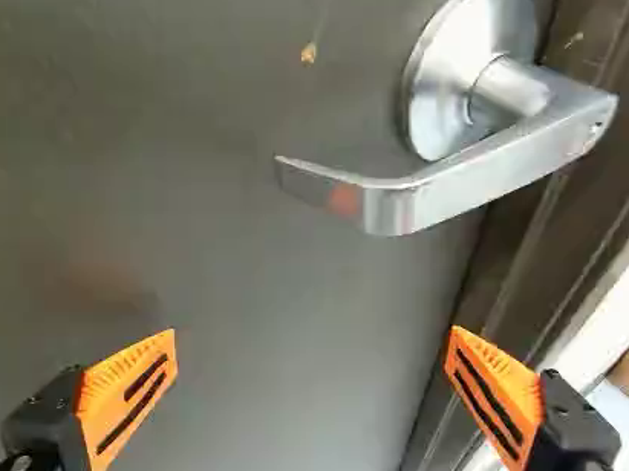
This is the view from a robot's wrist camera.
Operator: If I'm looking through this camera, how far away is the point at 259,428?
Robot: It's 30.8 centimeters away.
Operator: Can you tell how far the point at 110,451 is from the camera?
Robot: Approximately 12.8 centimeters.
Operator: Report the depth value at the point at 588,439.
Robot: Approximately 11.4 centimeters.
